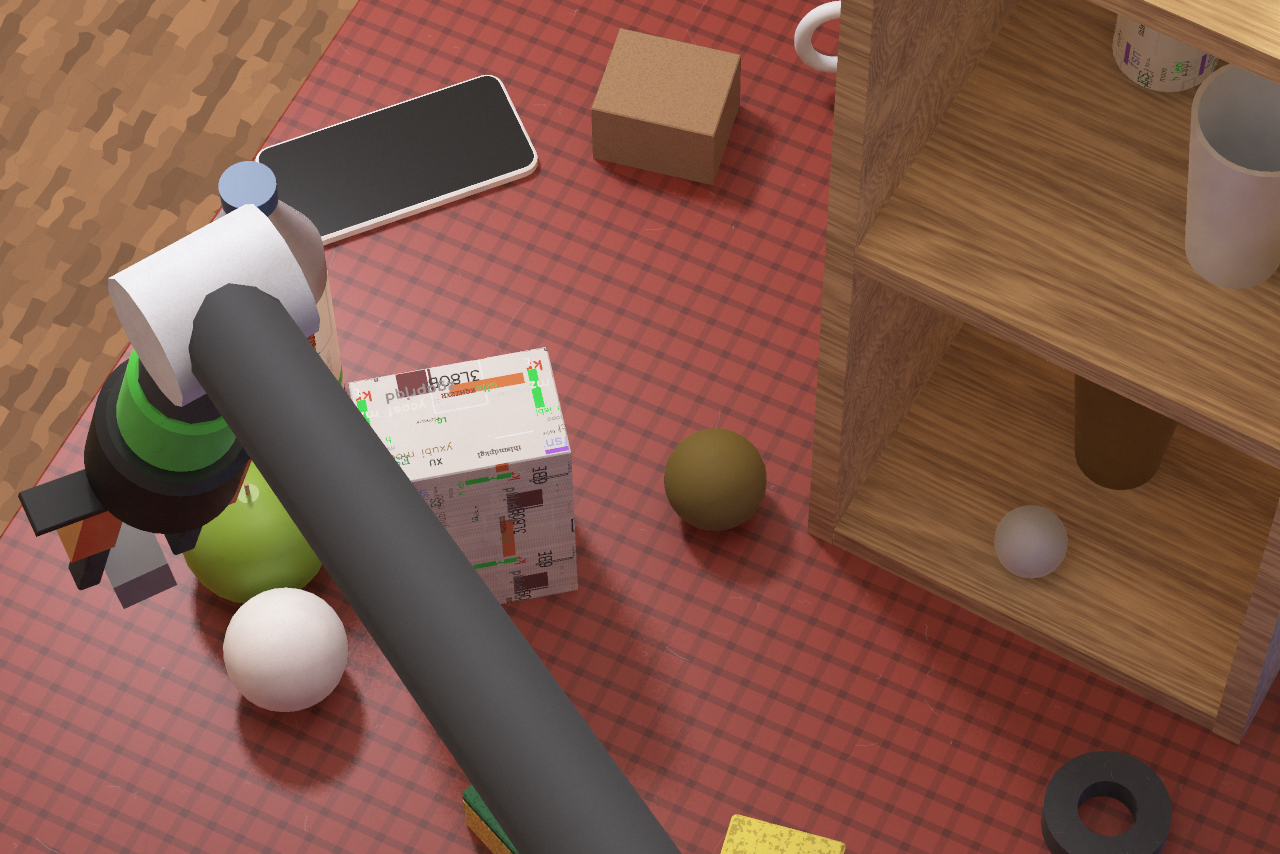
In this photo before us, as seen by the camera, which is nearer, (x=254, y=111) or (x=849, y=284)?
(x=849, y=284)

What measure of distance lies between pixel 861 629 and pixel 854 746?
71 mm

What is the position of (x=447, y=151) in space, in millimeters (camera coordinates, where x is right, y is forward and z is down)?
(-114, 2136, -163)

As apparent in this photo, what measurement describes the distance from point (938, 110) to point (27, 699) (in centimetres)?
59.6

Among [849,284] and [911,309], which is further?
[911,309]

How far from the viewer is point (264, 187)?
187.0 cm

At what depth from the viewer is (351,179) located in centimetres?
212.6

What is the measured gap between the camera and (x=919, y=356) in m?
1.994

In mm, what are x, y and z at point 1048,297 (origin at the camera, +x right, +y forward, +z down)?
(197, 1741, -62)

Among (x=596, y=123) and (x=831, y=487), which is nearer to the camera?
(x=831, y=487)

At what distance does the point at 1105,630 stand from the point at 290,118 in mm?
582

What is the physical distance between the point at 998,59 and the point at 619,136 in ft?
1.170

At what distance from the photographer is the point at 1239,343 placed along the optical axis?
172.7 cm

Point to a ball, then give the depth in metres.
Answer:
[285, 649], 1.905 metres

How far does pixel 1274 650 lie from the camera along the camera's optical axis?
1883 millimetres

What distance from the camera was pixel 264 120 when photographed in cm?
313.0

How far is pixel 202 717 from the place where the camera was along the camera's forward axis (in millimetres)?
1955

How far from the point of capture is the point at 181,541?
1.707 m
